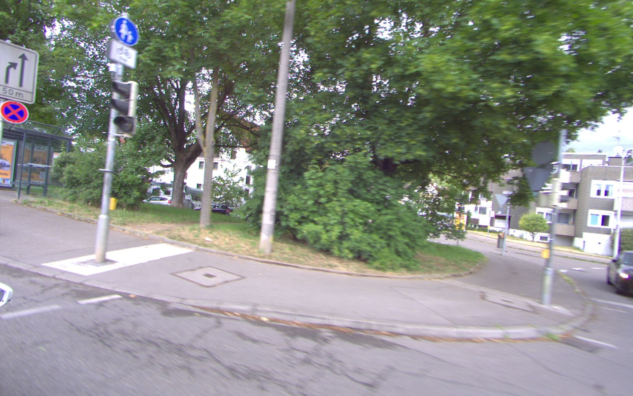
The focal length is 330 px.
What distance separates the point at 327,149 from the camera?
339 inches

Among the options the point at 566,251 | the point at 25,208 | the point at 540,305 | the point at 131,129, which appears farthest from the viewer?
the point at 566,251

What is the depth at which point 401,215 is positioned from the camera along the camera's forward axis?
827 cm

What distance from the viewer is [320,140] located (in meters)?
8.66

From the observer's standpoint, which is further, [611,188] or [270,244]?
[611,188]

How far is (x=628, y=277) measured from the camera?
10474mm

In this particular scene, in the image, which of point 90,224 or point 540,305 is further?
point 90,224

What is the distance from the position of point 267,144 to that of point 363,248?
4148 mm

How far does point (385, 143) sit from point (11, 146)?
54.3ft

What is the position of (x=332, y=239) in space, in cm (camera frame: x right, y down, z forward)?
(35, 77, 791)

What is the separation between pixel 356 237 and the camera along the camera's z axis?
769 cm

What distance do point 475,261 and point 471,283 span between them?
552 centimetres

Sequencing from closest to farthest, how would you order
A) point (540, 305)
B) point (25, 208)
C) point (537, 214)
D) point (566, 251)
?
point (540, 305), point (25, 208), point (566, 251), point (537, 214)

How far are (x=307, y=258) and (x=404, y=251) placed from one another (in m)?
2.67

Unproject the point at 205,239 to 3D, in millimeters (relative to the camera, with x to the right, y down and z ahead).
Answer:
(-2920, 826, 8473)

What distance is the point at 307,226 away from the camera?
8.80 meters

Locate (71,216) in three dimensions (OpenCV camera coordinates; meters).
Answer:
(-7.20, 0.27, 9.49)

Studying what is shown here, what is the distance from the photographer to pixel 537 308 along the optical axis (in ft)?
22.9

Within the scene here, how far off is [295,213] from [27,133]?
1018cm

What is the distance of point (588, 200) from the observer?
31.5 m

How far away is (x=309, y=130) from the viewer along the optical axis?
862 centimetres

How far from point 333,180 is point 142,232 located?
206 inches

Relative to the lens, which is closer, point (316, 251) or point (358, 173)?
point (358, 173)
